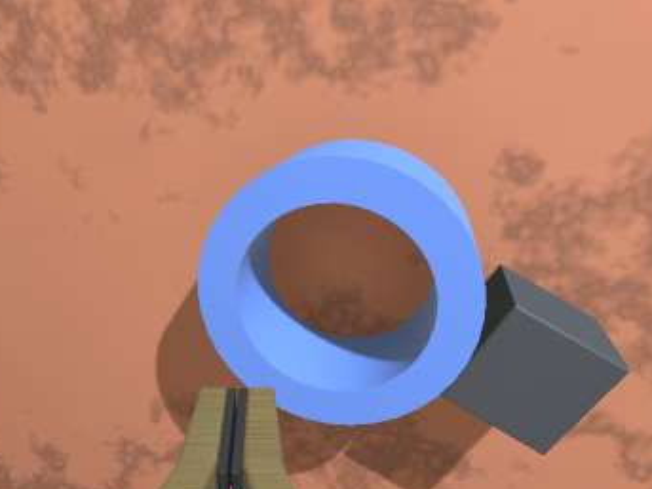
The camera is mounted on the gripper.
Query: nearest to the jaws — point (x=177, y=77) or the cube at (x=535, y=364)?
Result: the cube at (x=535, y=364)
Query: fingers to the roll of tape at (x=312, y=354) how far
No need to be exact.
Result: ~4 in
